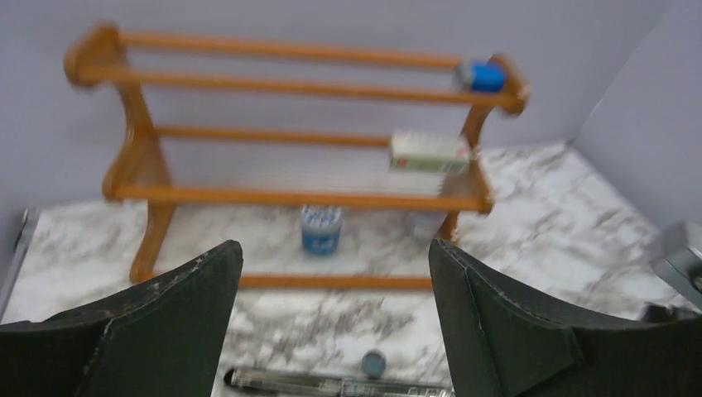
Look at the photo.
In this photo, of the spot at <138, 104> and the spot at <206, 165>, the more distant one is the spot at <206, 165>.
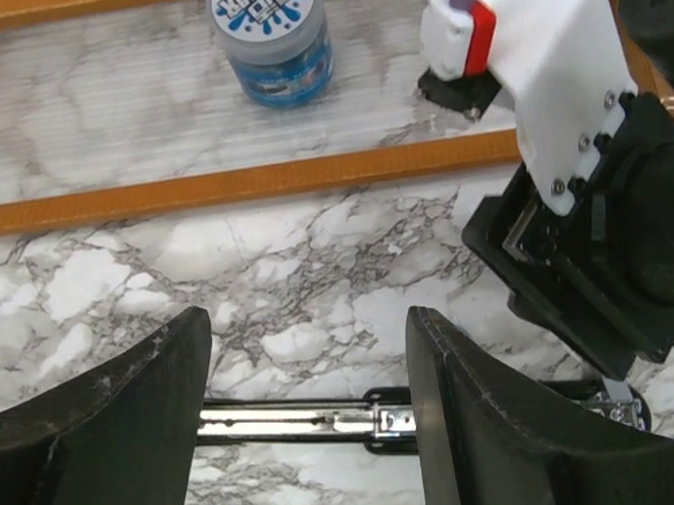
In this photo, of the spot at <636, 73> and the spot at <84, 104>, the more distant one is the spot at <84, 104>.
